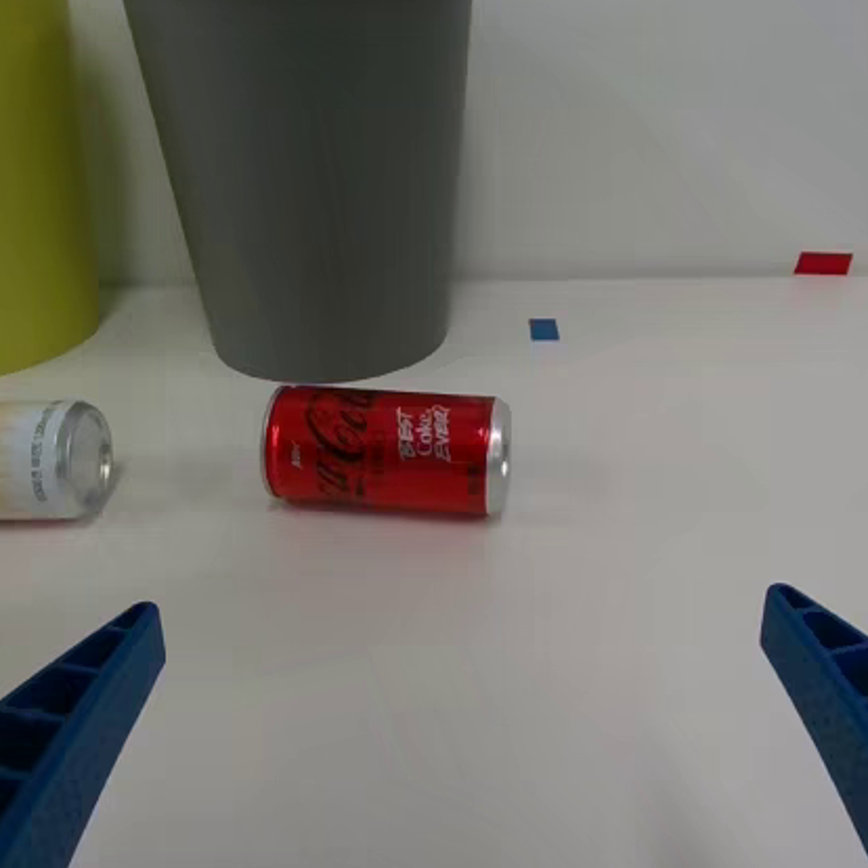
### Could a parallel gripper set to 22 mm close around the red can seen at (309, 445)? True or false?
false

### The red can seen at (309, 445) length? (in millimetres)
roughly 106 mm

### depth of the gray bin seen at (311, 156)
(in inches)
roughly 17 in

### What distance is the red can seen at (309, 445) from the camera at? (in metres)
roughly 0.35 m

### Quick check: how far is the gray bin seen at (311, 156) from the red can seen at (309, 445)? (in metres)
roughly 0.16 m

